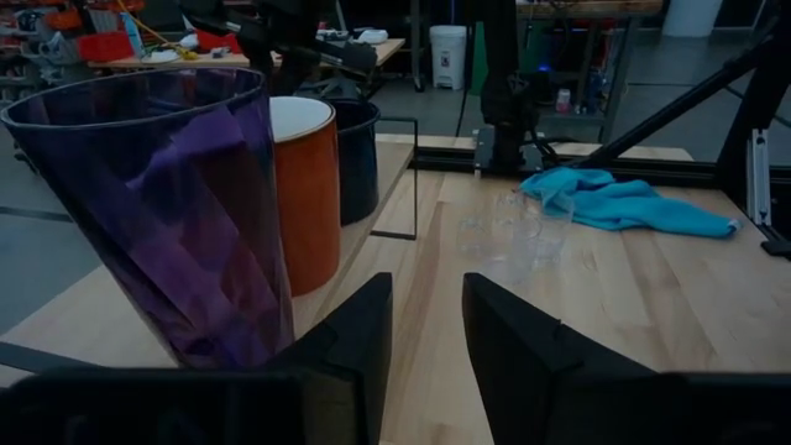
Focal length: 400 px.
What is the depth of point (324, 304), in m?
0.289
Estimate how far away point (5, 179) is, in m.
2.974
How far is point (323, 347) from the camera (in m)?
0.065
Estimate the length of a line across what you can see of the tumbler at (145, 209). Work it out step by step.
Real size ≈ 13.3 cm
Opposite edges: (130, 74), (160, 340)
Size in pixels = sqrt((160 - 130)^2 + (340 - 74)^2) = 268 px
